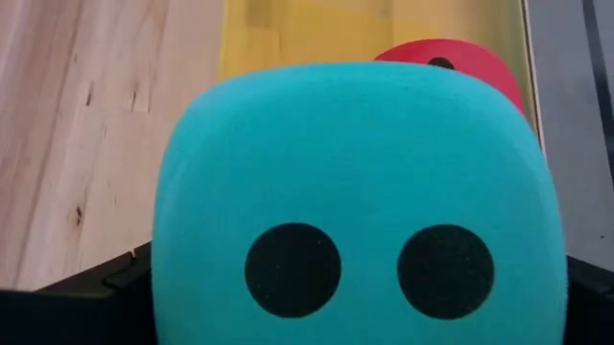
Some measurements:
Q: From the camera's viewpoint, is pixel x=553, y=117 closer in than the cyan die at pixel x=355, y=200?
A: No.
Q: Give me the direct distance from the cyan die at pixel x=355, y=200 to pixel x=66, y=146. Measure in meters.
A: ~0.21 meters
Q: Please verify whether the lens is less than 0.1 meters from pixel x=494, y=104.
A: Yes.
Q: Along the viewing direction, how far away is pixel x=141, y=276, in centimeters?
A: Roughly 6 centimeters.
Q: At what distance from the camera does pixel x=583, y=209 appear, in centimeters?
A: Close to 132 centimeters.
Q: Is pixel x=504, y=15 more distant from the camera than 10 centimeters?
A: Yes.
